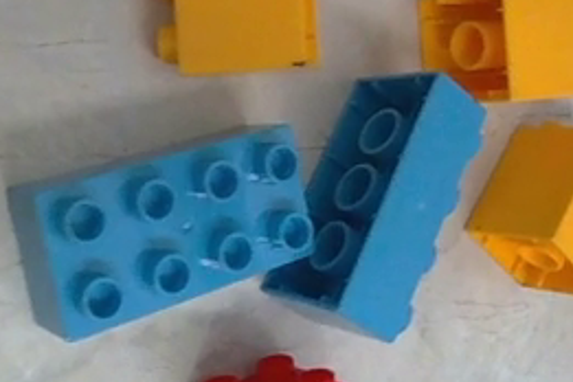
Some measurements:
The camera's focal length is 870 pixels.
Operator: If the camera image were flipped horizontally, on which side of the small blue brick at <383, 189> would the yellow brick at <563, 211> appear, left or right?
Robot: Left.
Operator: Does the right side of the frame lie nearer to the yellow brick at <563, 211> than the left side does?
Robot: Yes.
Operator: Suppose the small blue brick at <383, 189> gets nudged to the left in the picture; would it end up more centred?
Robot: Yes.
